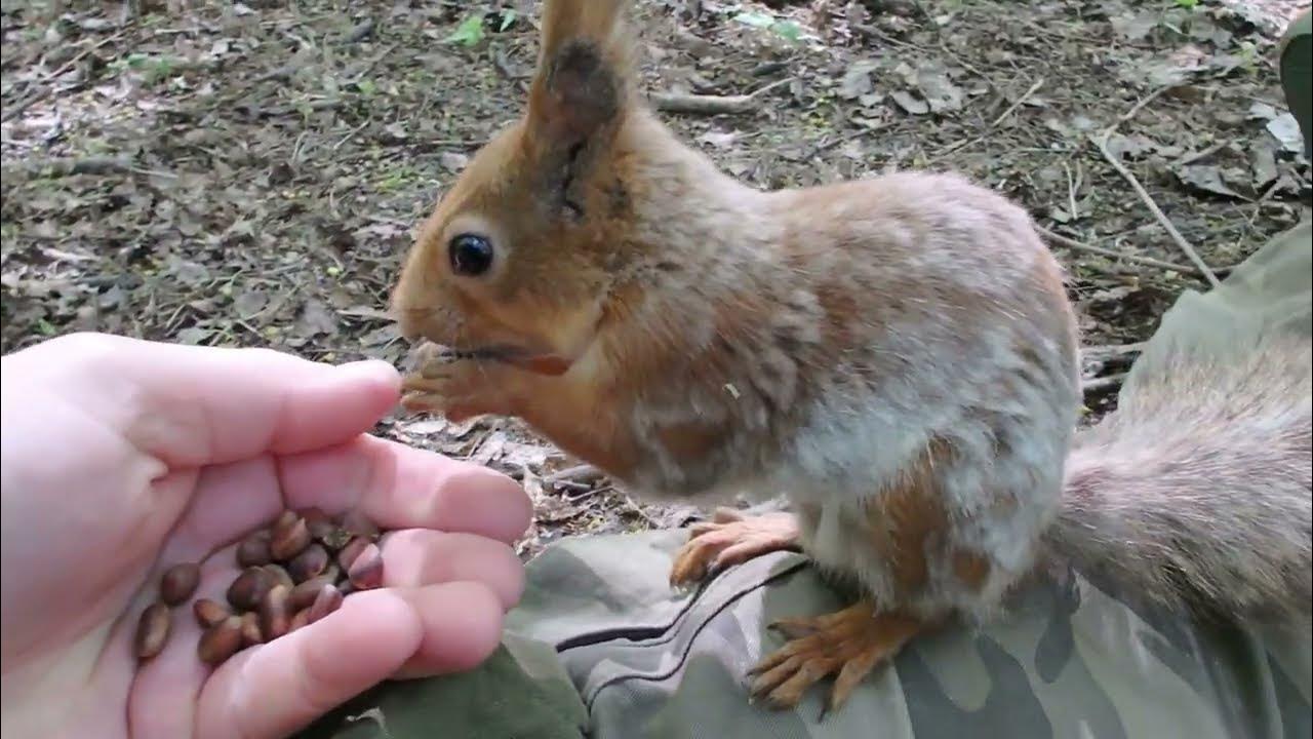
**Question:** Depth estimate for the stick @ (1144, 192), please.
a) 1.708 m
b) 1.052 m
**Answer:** b)

